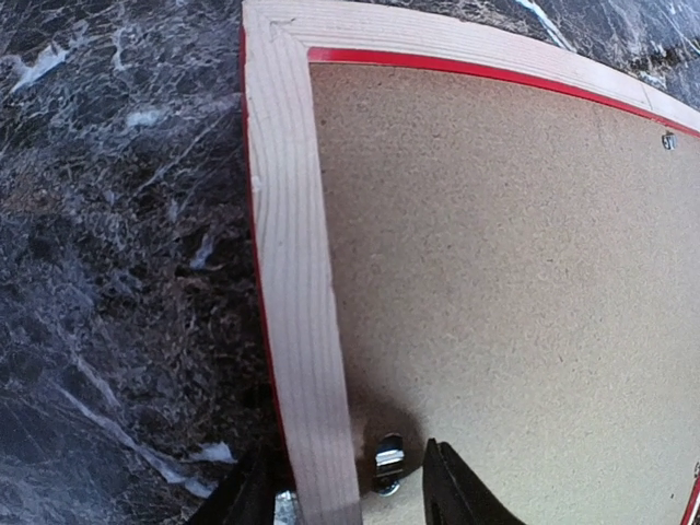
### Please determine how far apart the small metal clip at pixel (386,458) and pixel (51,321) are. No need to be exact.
roughly 10 centimetres

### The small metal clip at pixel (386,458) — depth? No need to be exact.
Roughly 9 centimetres from the viewpoint.

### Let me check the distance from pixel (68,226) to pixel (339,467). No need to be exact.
I get 9 centimetres.

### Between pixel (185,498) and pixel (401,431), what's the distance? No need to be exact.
Roughly 7 centimetres.

